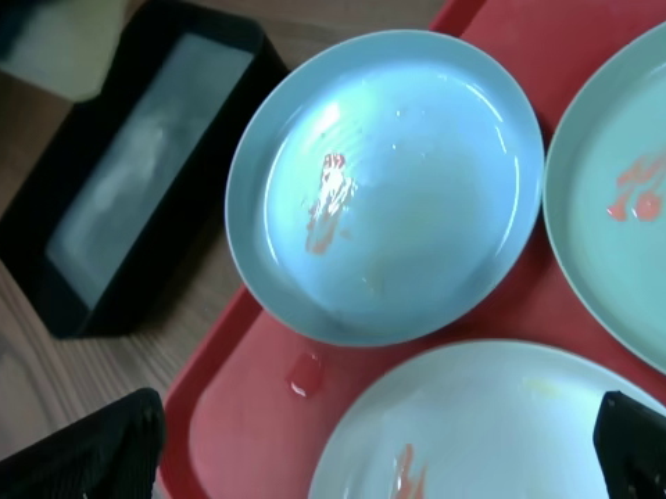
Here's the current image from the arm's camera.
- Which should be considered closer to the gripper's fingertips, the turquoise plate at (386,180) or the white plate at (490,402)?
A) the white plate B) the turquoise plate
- A) the white plate
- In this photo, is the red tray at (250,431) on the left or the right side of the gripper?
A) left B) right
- A) left
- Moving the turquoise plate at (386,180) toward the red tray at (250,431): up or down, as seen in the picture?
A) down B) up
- A) down
